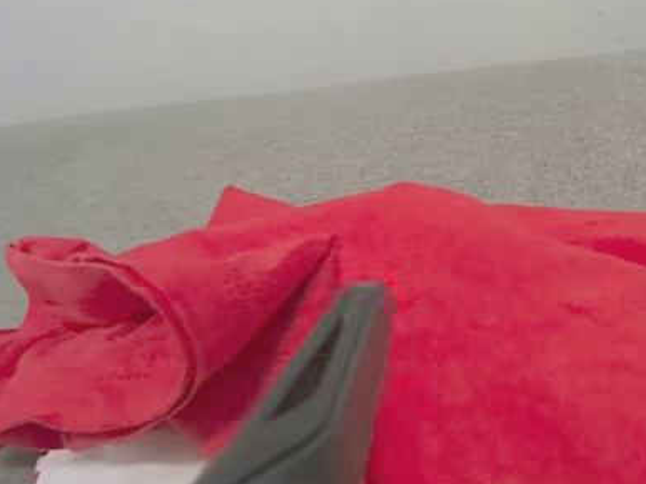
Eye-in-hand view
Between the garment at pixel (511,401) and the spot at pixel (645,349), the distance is 1.3 in.
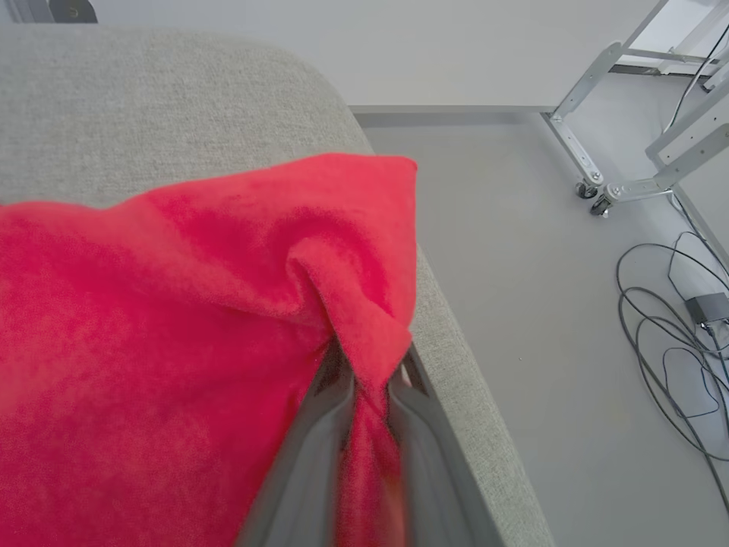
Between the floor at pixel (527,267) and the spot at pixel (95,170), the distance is 23.0 in.
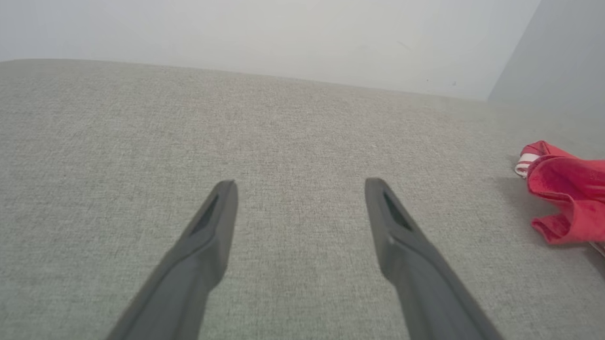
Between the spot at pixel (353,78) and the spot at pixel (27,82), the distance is 20.3 in.
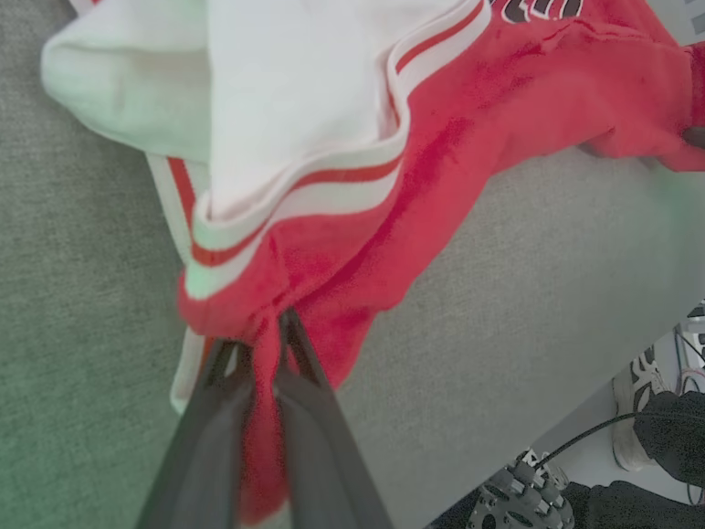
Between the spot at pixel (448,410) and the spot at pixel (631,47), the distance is 8.9 in.
